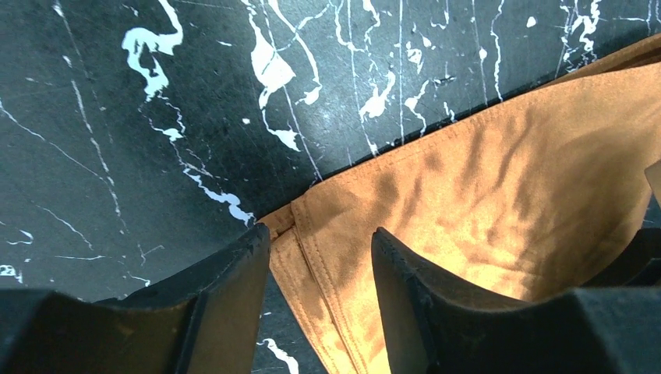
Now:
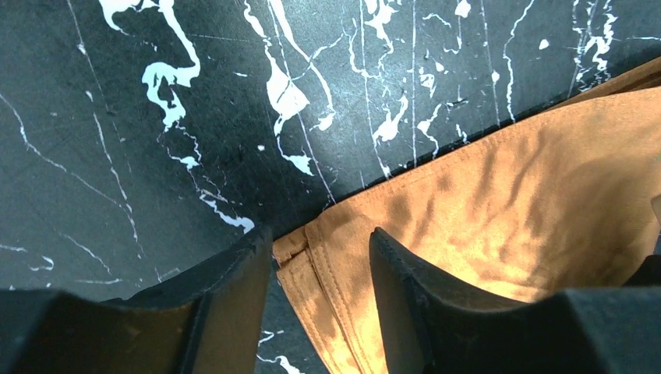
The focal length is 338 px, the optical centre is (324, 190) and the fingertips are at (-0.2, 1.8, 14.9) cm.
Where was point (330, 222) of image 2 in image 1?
[317, 200]
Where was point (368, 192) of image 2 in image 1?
[355, 170]
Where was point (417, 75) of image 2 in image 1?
[404, 50]
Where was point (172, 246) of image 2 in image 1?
[156, 222]
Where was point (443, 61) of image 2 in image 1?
[430, 36]
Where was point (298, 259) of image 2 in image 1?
[285, 238]
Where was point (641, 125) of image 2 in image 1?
[627, 107]
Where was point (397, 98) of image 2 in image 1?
[384, 73]
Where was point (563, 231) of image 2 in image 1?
[551, 214]
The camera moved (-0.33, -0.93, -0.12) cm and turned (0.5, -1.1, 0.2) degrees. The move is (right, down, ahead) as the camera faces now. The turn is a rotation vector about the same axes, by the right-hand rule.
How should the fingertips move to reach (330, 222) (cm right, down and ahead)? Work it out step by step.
Same point in image 1: (317, 200)
Lens distortion: small
Corrected for the turn = (317, 200) rotated by (-0.5, 1.1, -0.2) degrees = (324, 203)
Disparity in y = 203 - 222 = -19 px
Pixels from centre = 203 - 190 = 13 px
Depth = (focal length × move down - pixels from centre × move ahead) / disparity = (338 × (-0.93) - 13 × (-0.12)) / (-19) = (-314.34 - (-1.56)) / (-19) = -312.78 / (-19) = 16.5 cm
Right of the camera = (x - centre x) × depth / focal length = (330 - 324) × 16.5 / 338 = 0.3 cm
Down from the camera = (y - centre y) × depth / focal length = (222 - 190) × 16.5 / 338 = 1.6 cm
From the fingertips = (right, down, depth) - fingertips = (0.3, 1.6, 16.5) - (-0.2, 1.8, 14.9) = (0.5, -0.2, 1.6) cm
Between the fingers? maybe
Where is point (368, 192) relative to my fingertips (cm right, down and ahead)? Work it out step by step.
Same point in image 1: (355, 170)
Lens distortion: small
Corrected for the turn = (355, 170) rotated by (-0.5, 1.1, -0.2) degrees = (361, 173)
Disparity in y = 173 - 192 = -19 px
Pixels from centre = 173 - 190 = -17 px
Depth = (focal length × move down - pixels from centre × move ahead) / disparity = (338 × (-0.93) - (-17) × (-0.12)) / (-19) = (-314.34 - 2.04) / (-19) = -316.38 / (-19) = 16.7 cm
Right of the camera = (x - centre x) × depth / focal length = (368 - 324) × 16.7 / 338 = 2.2 cm
Down from the camera = (y - centre y) × depth / focal length = (192 - 190) × 16.7 / 338 = 0.1 cm
From the fingertips = (right, down, depth) - fingertips = (2.2, 0.1, 16.7) - (-0.2, 1.8, 14.9) = (2.4, -1.7, 1.8) cm
Between the fingers? no
